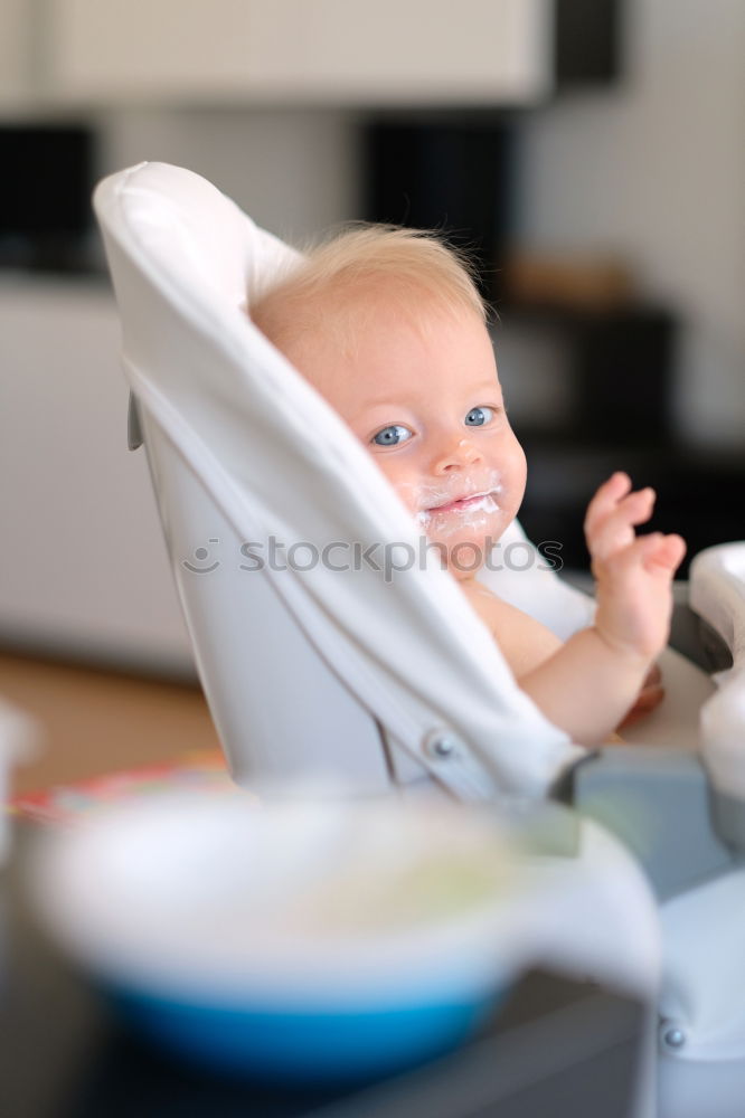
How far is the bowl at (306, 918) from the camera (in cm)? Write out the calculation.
Opposite edges: (42, 915), (509, 930)
Real span ≈ 18.0 cm
Span in pixels = sqrt((509 - 42)^2 + (930 - 915)^2) = 467 px
Focal length ≈ 1540 px
Distance = focal length * real span / span in pixels = 1540 * 18.0 / 467 = 59.4 cm
